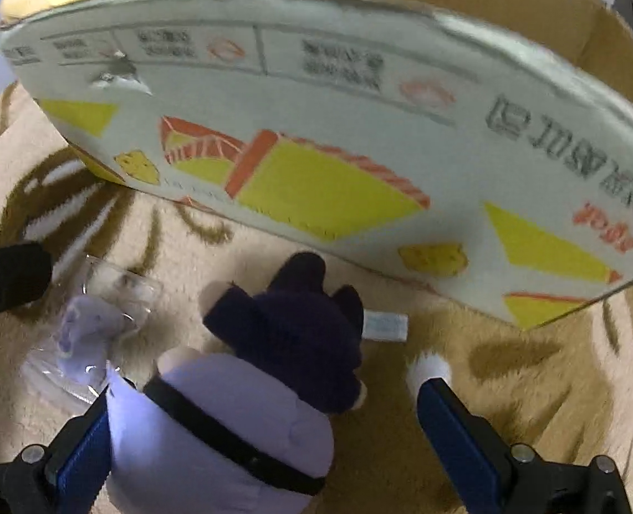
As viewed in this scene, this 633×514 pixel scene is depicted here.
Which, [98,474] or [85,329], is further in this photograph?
[85,329]

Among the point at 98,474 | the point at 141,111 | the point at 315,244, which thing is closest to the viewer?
the point at 98,474

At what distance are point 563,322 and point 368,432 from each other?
0.11 meters

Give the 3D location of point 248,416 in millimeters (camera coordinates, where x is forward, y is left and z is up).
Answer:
(78, 17, -40)

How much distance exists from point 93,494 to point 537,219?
0.441 feet

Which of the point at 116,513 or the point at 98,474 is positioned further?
the point at 116,513

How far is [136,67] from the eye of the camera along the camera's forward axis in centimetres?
7.4

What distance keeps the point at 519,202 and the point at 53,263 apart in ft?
0.68

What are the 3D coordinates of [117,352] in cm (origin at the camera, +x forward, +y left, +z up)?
(12.6, 8.6, -4.1)

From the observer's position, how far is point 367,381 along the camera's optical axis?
0.13 m

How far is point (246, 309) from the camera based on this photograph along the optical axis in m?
0.10

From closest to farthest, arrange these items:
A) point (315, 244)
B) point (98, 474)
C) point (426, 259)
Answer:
point (98, 474) → point (426, 259) → point (315, 244)

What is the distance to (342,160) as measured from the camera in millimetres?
88

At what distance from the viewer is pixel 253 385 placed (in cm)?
8.4

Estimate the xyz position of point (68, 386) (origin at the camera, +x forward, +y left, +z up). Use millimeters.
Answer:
(118, 112, -58)

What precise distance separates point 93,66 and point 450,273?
0.452ft

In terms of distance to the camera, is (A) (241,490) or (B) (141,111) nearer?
(A) (241,490)

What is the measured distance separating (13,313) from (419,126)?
0.21 meters

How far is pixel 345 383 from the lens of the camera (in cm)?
10.4

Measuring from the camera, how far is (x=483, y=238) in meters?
0.09

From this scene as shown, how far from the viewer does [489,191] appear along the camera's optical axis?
0.07 meters

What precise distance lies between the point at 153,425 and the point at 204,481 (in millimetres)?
19

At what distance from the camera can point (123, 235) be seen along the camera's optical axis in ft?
0.50
